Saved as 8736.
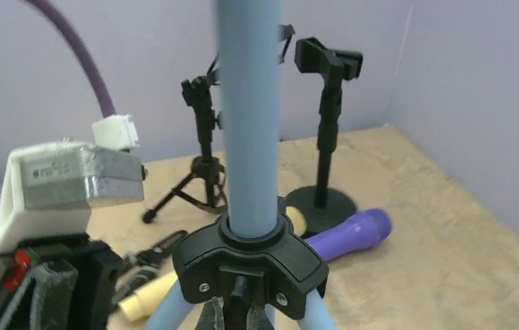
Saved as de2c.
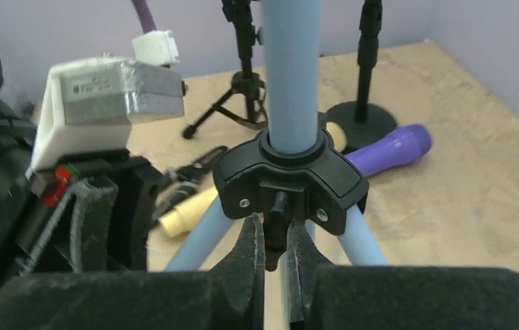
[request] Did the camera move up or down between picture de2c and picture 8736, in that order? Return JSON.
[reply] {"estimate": "up"}
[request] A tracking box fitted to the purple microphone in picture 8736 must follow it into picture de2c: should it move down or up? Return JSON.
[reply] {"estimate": "up"}
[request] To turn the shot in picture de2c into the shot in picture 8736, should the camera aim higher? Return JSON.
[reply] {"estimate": "yes"}
